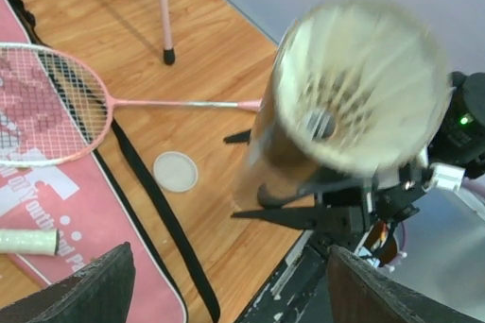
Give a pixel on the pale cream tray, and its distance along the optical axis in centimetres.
This photo doesn't show any pale cream tray.
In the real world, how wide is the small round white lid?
6.7 cm
